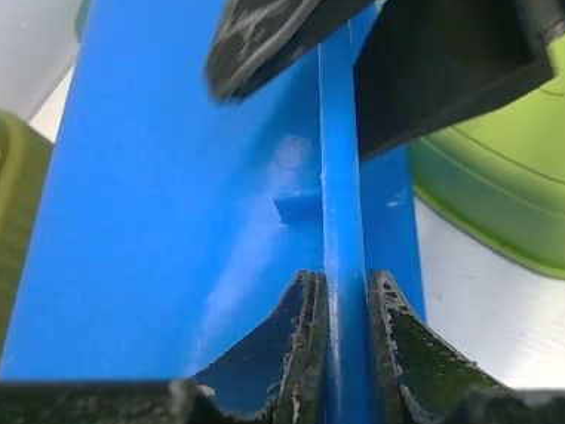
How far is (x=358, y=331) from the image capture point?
0.130m

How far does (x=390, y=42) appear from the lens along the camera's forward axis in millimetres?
203

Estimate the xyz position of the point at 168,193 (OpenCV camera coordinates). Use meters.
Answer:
(-0.038, -0.006, 0.202)

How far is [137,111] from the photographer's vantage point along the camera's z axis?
0.225m

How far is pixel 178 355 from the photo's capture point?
0.175 metres

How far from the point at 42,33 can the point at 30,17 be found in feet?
0.075

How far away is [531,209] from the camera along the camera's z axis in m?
0.392

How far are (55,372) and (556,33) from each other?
18.7cm

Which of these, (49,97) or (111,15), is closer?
(111,15)

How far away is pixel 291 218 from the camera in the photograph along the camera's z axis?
0.579 feet

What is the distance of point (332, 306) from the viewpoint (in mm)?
134

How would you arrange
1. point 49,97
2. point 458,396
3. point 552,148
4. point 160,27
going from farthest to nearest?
point 49,97
point 552,148
point 160,27
point 458,396

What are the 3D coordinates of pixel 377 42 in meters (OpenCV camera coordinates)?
(0.034, -0.061, 0.206)

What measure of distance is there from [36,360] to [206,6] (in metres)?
0.145

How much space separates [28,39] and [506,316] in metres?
0.604

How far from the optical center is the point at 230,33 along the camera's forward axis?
6.00 inches

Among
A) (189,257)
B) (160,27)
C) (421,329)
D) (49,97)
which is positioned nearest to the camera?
(421,329)

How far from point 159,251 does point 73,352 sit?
40 millimetres

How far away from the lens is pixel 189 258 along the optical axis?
188mm

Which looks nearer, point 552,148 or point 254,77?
point 254,77

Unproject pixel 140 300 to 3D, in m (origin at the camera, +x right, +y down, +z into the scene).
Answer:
(-0.044, 0.028, 0.189)

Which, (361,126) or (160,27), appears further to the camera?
(160,27)

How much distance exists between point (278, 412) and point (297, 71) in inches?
6.04
